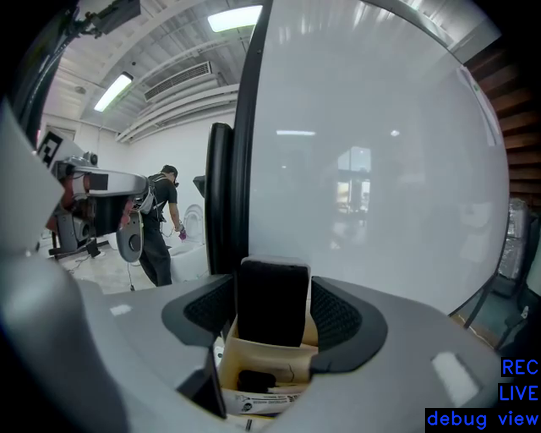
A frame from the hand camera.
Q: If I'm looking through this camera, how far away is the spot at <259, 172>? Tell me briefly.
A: 10.4 cm from the camera.
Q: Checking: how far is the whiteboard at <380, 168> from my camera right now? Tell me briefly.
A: Estimated at 9.5 cm.
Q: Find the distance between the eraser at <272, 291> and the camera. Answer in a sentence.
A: The eraser at <272, 291> sits about 8.5 cm away.
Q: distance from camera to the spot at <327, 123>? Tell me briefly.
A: 9.4 cm, roughly.
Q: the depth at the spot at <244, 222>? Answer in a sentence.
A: The camera is 11.2 cm from the spot at <244, 222>.
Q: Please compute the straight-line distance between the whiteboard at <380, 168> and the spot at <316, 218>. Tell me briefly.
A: Somewhere around 8.1 cm.
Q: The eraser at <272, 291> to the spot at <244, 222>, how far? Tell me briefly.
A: Estimated: 6.1 cm.
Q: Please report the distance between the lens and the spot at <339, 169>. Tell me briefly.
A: Roughly 9.9 cm from the viewpoint.
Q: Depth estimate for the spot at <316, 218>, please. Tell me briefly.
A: Looks like 10.6 cm.
